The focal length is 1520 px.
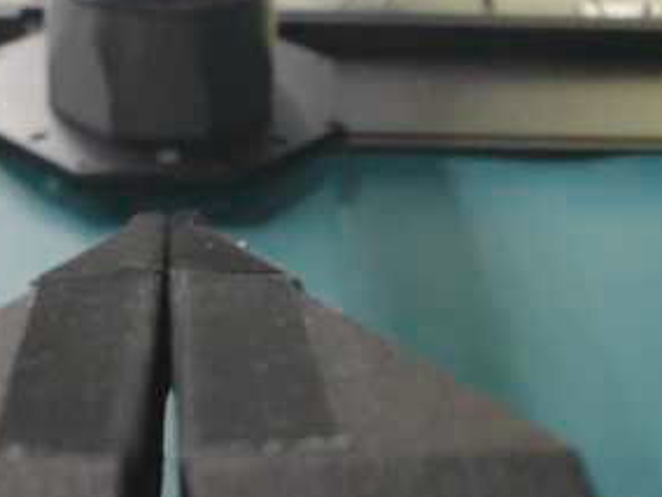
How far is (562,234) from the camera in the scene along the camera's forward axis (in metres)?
0.658

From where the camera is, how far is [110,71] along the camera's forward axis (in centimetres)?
64.3

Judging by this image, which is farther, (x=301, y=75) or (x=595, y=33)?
(x=595, y=33)

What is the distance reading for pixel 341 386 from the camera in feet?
0.336

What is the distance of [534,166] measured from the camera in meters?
0.711

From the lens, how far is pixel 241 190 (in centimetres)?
67.0

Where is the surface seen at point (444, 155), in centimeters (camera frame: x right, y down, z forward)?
(5.2, -4.4, 71.4)

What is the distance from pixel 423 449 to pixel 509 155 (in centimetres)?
63.3

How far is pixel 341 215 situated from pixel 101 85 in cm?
11.8

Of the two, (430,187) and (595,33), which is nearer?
(430,187)

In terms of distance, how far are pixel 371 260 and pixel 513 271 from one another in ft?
0.190

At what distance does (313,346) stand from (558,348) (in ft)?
1.572

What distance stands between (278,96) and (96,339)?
0.611 m

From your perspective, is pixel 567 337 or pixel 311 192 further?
pixel 311 192

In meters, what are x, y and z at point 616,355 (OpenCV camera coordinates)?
(0.106, 0.040, 0.582)

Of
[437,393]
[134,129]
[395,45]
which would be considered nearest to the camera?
[437,393]

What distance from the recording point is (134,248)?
0.451 feet

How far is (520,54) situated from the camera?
0.819m

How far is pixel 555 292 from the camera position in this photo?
61.6 centimetres

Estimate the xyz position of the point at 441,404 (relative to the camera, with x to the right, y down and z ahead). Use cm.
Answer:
(0.7, 1.0, 9.9)

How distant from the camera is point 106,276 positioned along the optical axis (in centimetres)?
12.9

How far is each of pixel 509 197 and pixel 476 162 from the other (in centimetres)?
3.4

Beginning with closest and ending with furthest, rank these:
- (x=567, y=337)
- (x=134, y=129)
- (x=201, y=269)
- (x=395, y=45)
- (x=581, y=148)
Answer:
(x=201, y=269), (x=567, y=337), (x=134, y=129), (x=581, y=148), (x=395, y=45)
